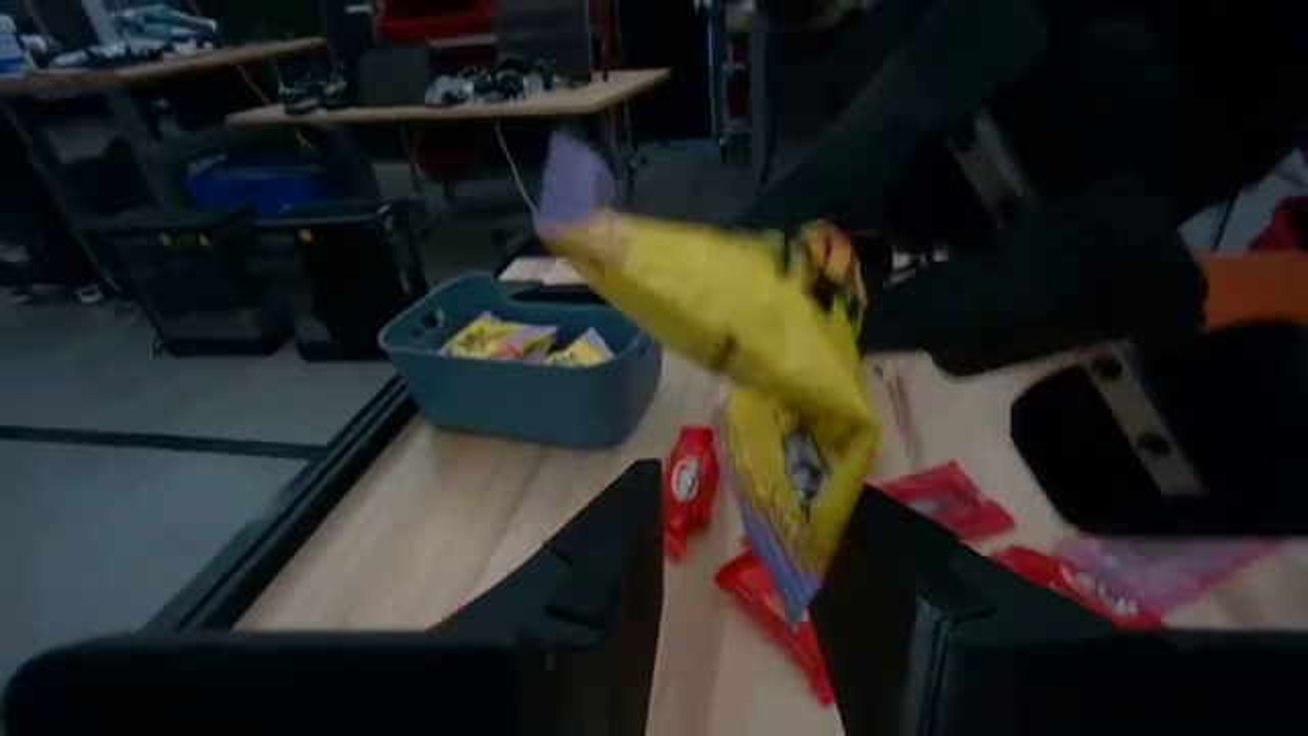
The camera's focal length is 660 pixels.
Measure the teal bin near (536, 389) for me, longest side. 21.4 centimeters.
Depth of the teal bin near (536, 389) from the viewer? 45.7 centimeters.
